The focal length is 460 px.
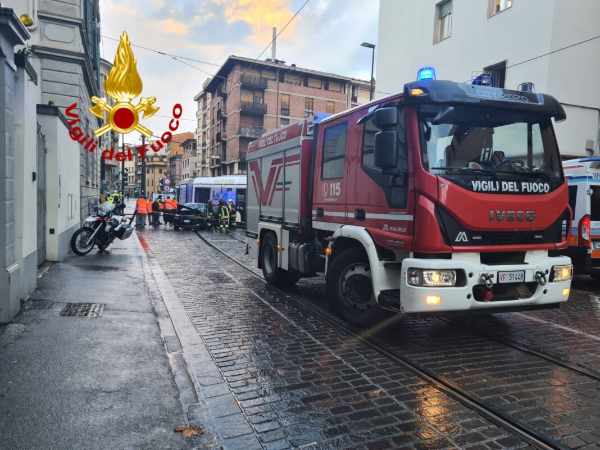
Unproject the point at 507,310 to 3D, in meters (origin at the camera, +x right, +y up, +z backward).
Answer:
(2.20, -0.92, -4.92)

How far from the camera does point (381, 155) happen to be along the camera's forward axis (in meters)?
4.96

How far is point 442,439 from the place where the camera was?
3.19m

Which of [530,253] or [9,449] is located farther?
[530,253]

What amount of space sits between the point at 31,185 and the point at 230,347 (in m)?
4.30

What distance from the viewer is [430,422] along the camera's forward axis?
342cm

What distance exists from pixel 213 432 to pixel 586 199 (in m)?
8.75

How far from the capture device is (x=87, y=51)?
1772cm

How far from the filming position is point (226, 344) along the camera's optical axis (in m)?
5.21

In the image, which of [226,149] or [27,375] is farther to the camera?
[226,149]

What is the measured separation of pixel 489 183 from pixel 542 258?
1.16 m

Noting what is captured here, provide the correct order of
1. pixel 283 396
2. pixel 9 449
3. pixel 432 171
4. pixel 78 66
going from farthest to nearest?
pixel 78 66 > pixel 432 171 > pixel 283 396 > pixel 9 449

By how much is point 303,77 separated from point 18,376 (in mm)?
56270

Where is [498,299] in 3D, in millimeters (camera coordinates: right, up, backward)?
(2096, -783, -4879)

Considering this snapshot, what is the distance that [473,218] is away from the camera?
15.4ft

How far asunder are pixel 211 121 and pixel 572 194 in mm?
61467

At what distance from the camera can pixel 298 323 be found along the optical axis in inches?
243

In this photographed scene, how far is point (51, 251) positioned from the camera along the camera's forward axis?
995 centimetres

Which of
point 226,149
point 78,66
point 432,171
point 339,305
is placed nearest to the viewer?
point 432,171

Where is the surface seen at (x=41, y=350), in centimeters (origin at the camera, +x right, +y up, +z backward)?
(-255, -124, -457)

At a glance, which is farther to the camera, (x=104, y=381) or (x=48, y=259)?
(x=48, y=259)

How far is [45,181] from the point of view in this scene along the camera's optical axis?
962 cm

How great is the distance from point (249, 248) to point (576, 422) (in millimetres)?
7319
